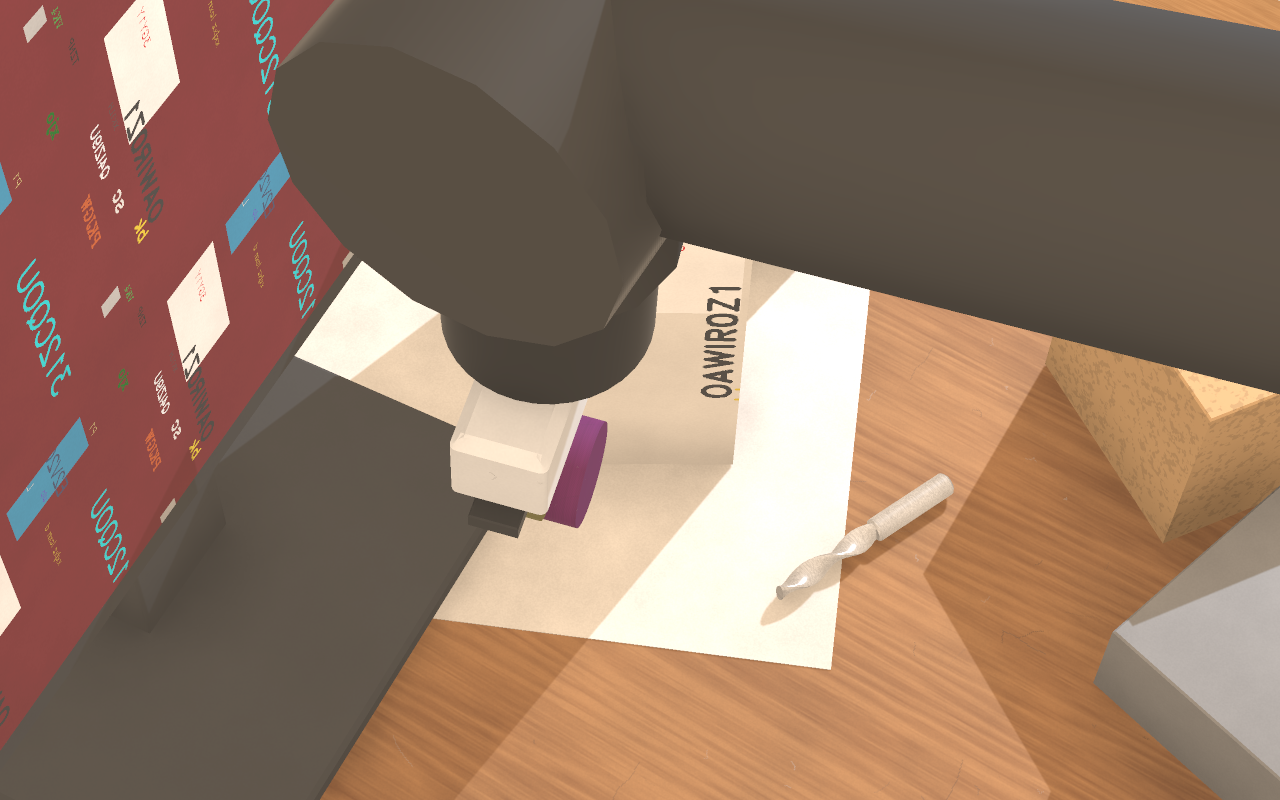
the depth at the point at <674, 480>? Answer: 987 millimeters
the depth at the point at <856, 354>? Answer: 1024 millimeters
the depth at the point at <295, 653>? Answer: 929 millimeters
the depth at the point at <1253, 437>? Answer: 930 millimeters
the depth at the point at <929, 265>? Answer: 556 millimeters
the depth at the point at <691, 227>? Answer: 594 millimeters
